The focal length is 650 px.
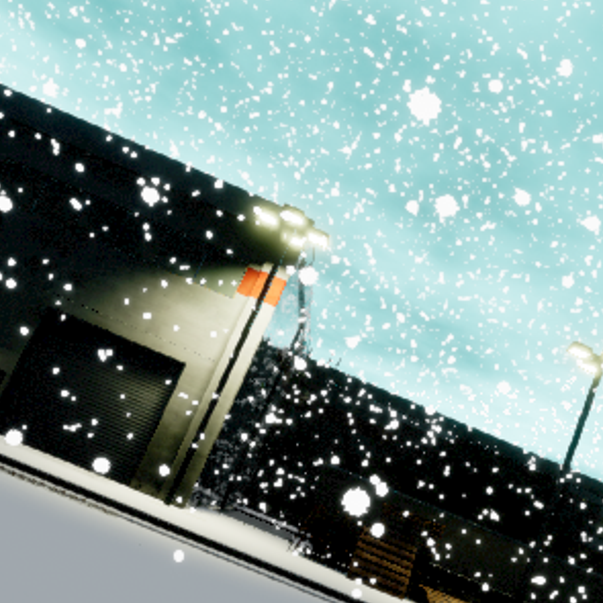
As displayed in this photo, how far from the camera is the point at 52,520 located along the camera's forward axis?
11.1m

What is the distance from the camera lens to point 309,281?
3883 mm

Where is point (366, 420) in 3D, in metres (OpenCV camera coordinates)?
(4.59, 8.32, 43.99)

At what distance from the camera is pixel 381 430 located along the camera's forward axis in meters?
43.8

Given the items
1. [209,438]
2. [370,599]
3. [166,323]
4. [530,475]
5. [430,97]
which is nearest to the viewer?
[430,97]

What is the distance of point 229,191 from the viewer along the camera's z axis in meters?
24.5

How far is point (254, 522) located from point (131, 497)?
15403 mm

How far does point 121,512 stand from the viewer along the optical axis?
49.9 feet

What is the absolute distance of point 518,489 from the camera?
2916cm

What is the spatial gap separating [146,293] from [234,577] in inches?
515

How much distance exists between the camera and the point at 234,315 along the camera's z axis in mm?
23350

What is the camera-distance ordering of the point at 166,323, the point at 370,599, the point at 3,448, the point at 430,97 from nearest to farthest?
the point at 430,97 → the point at 370,599 → the point at 3,448 → the point at 166,323

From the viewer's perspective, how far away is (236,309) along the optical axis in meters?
23.4

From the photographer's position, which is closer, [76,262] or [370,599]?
[370,599]

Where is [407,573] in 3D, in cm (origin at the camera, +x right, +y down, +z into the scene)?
(340, 872, 1953)

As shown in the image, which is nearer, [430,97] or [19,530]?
[430,97]

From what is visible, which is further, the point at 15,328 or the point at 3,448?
the point at 15,328

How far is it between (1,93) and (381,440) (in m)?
29.0

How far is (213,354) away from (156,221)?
5.17 m

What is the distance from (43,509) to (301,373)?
31411 mm

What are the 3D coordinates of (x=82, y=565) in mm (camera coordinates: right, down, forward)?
(-2874, 3527, 8528)

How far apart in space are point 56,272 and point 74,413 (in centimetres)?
486

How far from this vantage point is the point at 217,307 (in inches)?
923
